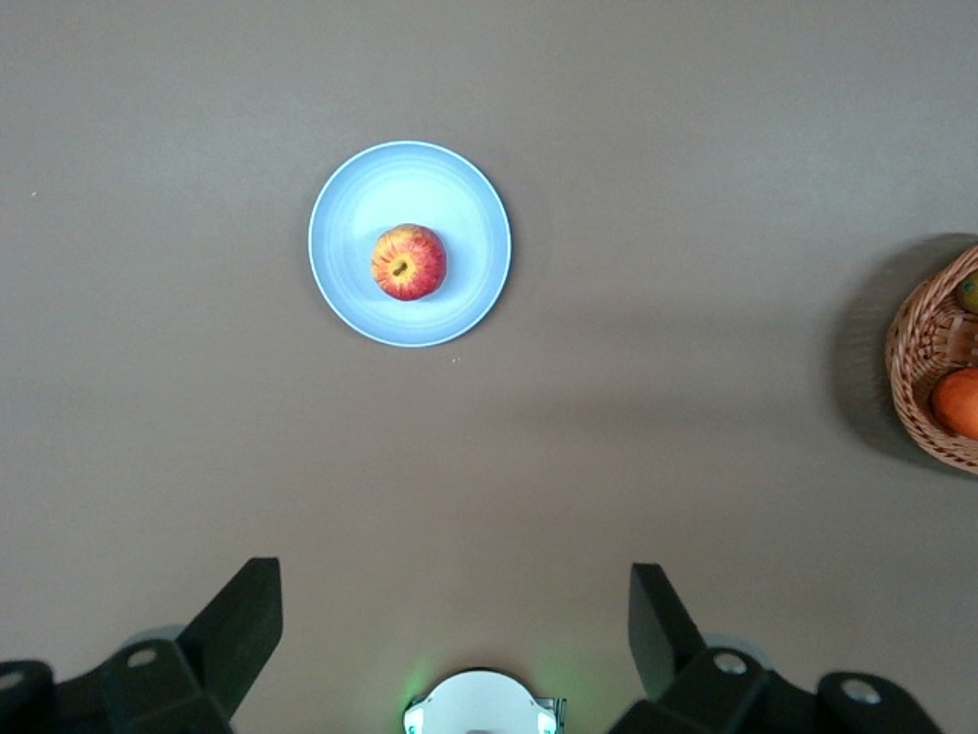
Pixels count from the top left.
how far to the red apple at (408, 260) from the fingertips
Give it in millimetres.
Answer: 423 mm away.
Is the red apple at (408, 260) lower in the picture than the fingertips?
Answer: No.
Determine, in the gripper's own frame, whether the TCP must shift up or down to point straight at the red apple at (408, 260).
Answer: Shift up.
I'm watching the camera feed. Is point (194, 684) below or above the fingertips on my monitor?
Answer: In the photo, point (194, 684) is below the fingertips.
